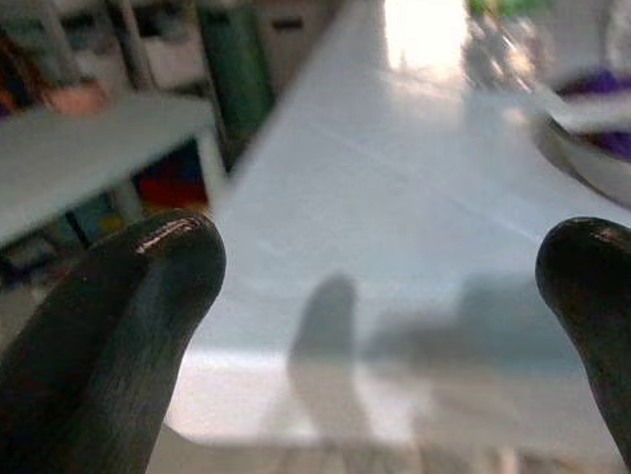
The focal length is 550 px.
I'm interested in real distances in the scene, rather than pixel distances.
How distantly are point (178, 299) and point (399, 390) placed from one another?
10.9cm

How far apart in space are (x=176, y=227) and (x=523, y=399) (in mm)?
131

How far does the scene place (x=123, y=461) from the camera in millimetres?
70

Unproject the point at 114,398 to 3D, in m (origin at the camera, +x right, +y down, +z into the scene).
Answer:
(-0.024, 0.019, 0.067)

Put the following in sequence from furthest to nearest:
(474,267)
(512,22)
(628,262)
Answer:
(512,22)
(474,267)
(628,262)

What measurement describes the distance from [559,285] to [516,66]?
32.0cm

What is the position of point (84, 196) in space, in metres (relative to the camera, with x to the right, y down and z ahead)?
(-0.405, -0.071, 0.969)

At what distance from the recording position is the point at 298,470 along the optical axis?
0.917m

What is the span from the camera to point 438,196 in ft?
0.862

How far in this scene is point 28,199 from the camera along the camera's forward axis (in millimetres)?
903

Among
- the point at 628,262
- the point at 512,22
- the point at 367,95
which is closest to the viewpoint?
the point at 628,262

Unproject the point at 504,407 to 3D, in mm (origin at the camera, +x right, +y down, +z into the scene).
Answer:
(61, 55, 172)

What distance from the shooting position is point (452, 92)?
39.3cm

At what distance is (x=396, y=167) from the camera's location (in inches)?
11.68

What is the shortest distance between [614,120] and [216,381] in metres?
0.211

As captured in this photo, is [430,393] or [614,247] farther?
[430,393]

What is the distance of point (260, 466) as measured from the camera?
0.931m

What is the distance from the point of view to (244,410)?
0.624 feet

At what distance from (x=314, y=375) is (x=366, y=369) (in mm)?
17

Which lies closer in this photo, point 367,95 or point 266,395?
point 266,395

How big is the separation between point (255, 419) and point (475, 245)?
0.365 feet

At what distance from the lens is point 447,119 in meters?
0.349

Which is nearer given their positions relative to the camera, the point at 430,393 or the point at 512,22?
the point at 430,393
